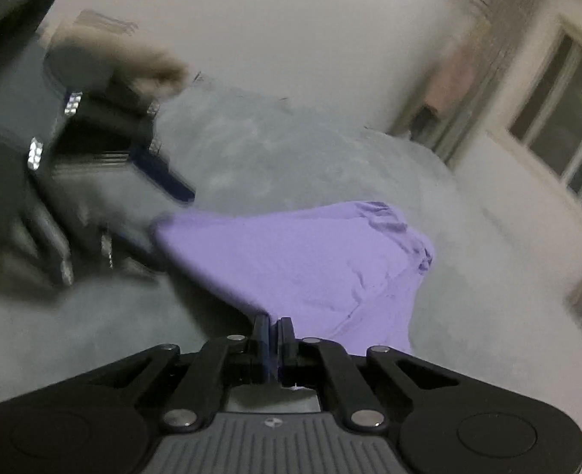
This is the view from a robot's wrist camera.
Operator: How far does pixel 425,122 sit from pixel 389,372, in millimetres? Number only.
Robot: 2664
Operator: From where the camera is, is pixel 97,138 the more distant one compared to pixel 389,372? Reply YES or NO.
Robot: YES
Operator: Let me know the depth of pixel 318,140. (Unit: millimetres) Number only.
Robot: 639
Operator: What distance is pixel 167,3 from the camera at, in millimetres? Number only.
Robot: 907
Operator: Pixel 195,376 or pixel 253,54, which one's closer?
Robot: pixel 195,376
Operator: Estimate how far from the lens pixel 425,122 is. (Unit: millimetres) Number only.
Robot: 2317
